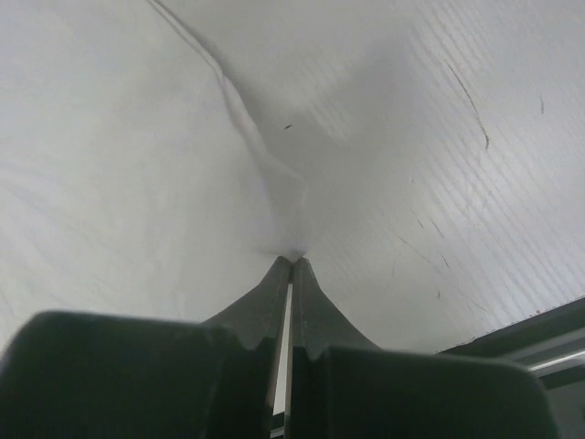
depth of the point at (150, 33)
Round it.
approx. 8 inches

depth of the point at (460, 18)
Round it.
approx. 7 inches

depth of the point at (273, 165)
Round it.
approx. 8 inches

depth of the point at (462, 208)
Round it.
approx. 8 inches

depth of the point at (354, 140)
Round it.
approx. 8 inches

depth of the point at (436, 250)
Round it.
approx. 8 inches

